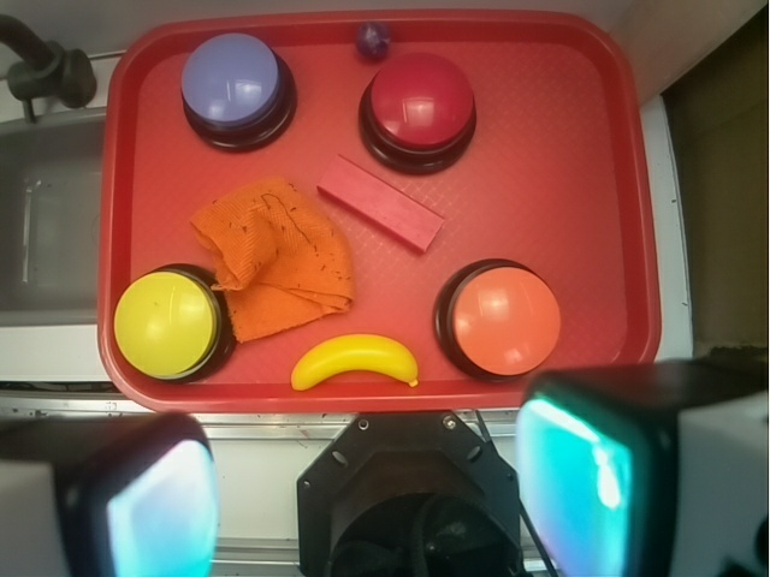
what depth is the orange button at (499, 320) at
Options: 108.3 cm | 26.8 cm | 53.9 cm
26.8 cm
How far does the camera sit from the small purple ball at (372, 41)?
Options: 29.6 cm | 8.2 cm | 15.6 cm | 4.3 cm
29.6 cm
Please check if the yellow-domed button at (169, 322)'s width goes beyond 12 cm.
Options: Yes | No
No
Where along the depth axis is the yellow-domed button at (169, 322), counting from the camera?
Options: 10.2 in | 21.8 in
10.2 in
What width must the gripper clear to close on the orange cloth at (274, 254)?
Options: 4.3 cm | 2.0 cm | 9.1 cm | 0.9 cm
9.1 cm
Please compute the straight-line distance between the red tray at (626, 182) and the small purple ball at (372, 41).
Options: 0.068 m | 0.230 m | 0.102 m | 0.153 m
0.230 m
